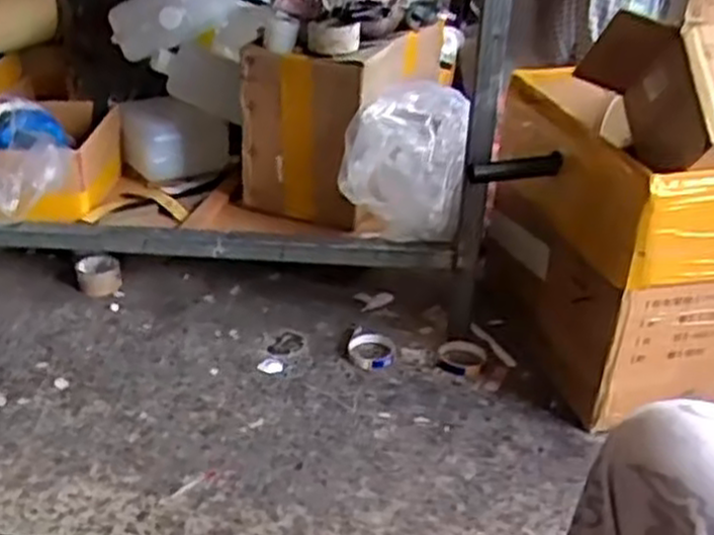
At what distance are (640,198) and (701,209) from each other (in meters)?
0.081

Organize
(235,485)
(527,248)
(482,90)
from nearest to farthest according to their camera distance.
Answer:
1. (235,485)
2. (482,90)
3. (527,248)

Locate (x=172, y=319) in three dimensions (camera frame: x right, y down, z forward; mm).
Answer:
(-344, 95, 1467)

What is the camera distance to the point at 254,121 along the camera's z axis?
4.733 feet

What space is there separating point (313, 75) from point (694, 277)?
62.1 centimetres

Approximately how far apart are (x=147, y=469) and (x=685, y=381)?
791 mm

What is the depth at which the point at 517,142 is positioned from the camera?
1433 mm

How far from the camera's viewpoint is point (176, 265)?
5.134 ft

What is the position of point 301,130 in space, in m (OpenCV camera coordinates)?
(-0.095, -0.227, 1.371)

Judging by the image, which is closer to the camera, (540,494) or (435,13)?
(540,494)

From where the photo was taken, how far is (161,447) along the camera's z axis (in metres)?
1.164

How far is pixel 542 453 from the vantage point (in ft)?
3.916

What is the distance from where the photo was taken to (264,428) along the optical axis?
3.997 ft

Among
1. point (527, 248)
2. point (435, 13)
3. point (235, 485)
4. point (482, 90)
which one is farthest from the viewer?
point (435, 13)

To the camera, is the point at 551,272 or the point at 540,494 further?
the point at 551,272

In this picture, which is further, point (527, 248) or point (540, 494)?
point (527, 248)

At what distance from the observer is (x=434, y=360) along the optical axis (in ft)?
4.545

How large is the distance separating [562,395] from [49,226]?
895mm

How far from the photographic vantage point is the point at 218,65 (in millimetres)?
1604

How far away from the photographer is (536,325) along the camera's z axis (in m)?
1.404

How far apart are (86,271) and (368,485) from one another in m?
0.737

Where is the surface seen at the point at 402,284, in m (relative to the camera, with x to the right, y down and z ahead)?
(0.083, 0.034, 1.550)

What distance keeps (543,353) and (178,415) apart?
622 millimetres
